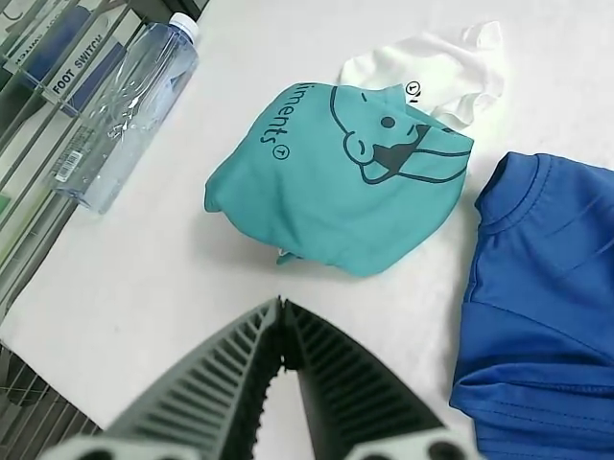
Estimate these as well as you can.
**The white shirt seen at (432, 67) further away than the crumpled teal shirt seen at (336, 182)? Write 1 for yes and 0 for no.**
1

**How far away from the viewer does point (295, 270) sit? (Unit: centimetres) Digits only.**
34.2

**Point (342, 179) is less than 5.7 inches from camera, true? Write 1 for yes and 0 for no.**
0

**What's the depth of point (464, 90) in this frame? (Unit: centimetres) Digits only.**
34.6

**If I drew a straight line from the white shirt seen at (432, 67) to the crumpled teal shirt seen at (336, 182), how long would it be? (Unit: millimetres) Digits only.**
143

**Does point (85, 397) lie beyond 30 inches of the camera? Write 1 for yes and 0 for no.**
0

